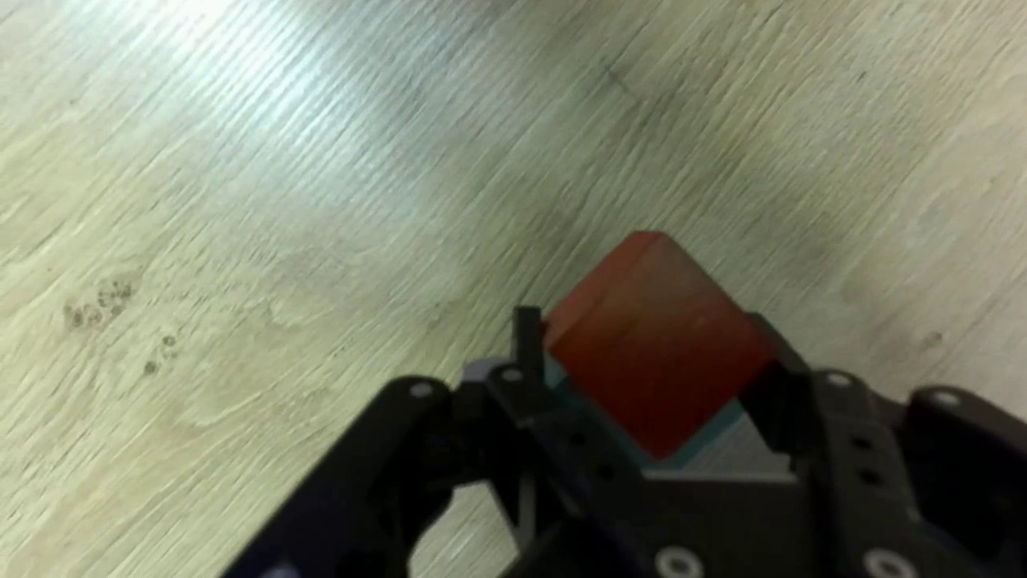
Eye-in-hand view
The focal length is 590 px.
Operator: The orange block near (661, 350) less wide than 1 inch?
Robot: No.
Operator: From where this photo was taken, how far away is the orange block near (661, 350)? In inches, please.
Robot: Roughly 5.6 inches.
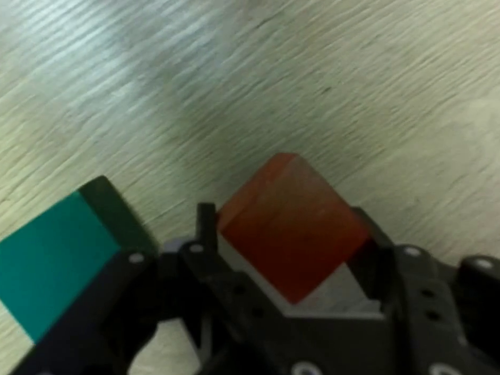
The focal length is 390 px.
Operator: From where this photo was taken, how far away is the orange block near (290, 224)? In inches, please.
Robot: Roughly 5.6 inches.
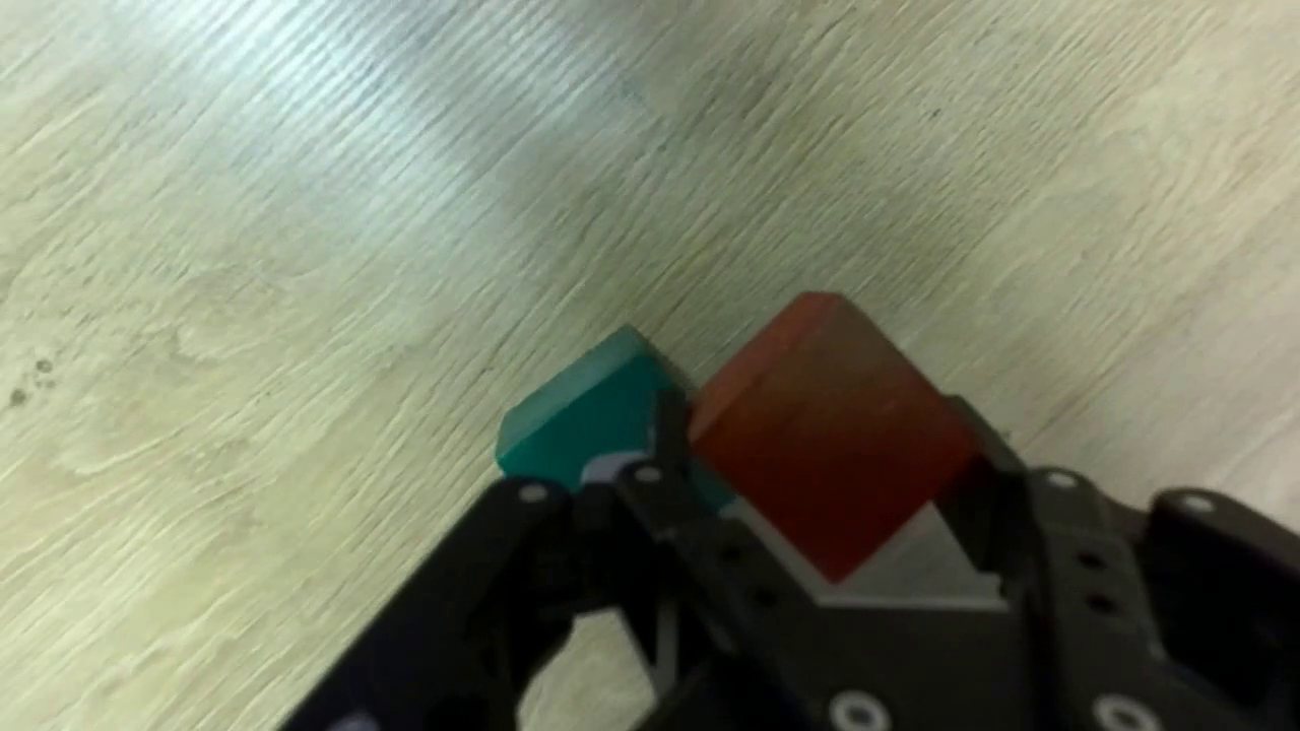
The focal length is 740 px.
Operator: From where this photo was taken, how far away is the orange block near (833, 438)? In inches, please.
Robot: Roughly 5.6 inches.
